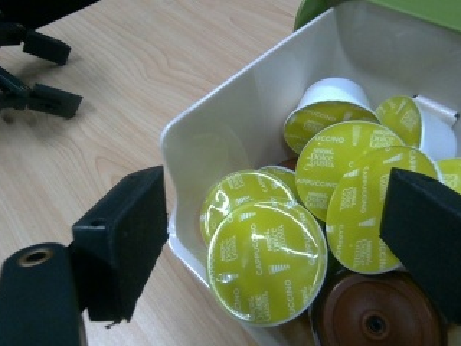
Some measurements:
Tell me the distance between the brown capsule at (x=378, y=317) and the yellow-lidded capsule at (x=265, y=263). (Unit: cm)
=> 4.5 centimeters.
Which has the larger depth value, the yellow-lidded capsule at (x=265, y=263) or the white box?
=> The white box.
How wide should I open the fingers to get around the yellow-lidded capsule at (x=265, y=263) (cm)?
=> 5.1 centimeters.
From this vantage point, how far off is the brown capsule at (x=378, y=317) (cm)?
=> 10.8 centimeters.
